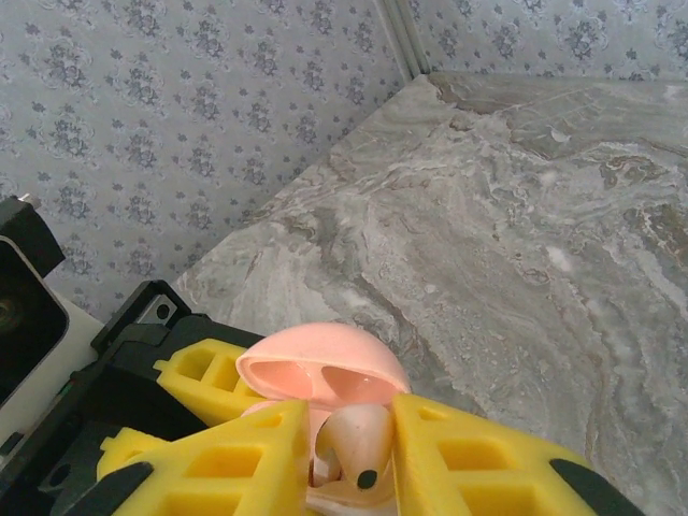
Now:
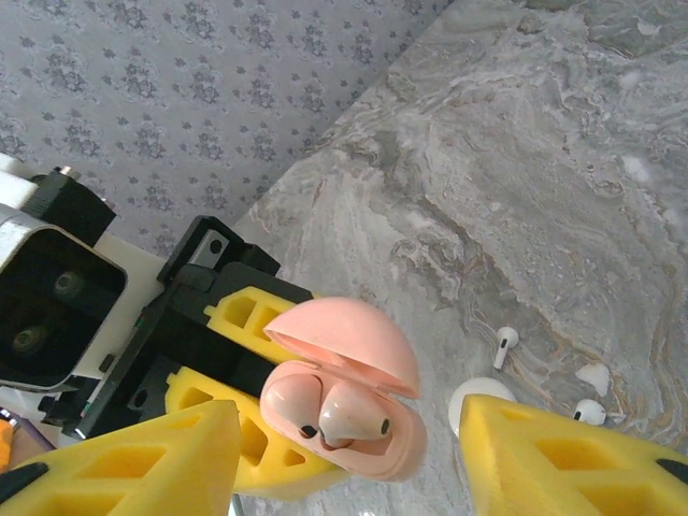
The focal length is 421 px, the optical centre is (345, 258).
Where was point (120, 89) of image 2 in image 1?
[46, 144]
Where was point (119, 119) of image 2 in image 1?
[40, 175]
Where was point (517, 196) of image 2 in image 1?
[451, 279]
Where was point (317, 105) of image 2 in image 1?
[258, 178]
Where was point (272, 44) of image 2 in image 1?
[217, 116]
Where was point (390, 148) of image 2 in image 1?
[329, 225]
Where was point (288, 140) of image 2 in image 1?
[226, 209]
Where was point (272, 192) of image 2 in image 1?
[204, 262]
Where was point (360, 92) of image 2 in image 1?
[302, 169]
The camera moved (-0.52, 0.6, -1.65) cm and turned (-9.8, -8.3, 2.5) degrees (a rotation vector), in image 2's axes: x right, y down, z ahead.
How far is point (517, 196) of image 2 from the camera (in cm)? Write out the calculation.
Same point in image 1: (451, 279)
Lens distortion: small
Without the rotation = (451, 279) rotated by (9.8, 8.3, -2.5) degrees = (519, 200)
Parallax in y = 200 - 196 = 4 px, too small to triangulate
Estimated depth ≈ 39.2 cm
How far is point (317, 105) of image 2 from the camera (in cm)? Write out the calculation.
Same point in image 1: (258, 178)
Lens distortion: small
Without the rotation = (258, 178) rotated by (9.8, 8.3, -2.5) degrees = (313, 105)
Parallax in x = 313 - 317 = -4 px, too small to triangulate
Estimated depth ≈ 70.5 cm
